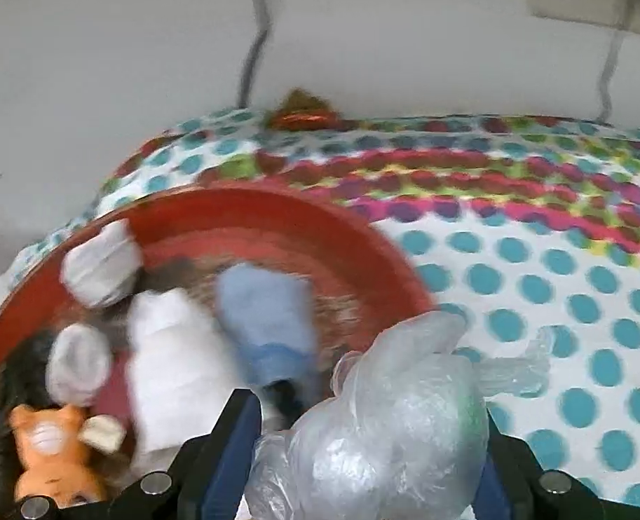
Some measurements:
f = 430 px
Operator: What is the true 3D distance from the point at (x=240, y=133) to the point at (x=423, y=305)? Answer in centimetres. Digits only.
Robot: 26.8
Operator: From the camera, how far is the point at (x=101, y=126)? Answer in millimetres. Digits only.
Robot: 476
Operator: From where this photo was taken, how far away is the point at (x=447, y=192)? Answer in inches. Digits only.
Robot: 13.1
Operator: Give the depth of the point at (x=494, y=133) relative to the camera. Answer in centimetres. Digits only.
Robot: 38.5
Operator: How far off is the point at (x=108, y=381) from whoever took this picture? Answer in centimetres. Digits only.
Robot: 22.0
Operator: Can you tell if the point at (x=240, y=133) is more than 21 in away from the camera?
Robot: No
